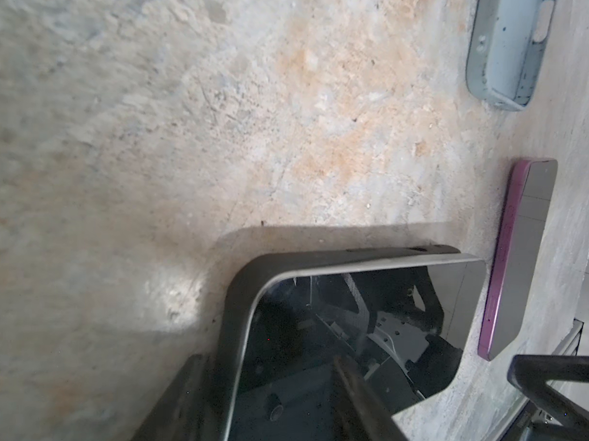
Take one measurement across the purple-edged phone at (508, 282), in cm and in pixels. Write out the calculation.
Physical span ≈ 14.7 cm
Edges: (491, 360), (537, 159)
Apparent span = √((537 - 491)² + (360 - 159)²) = 206 px
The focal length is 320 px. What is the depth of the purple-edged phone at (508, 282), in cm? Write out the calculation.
Distance = focal length × physical span / apparent span = 320 × 14.7 / 206 = 22.8 cm
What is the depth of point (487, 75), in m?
0.159
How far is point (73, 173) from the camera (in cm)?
6.9
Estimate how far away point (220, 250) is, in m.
0.095
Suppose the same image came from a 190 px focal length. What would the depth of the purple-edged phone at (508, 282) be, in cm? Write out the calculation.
Distance = focal length × physical span / apparent span = 190 × 14.7 / 206 = 13.6 cm
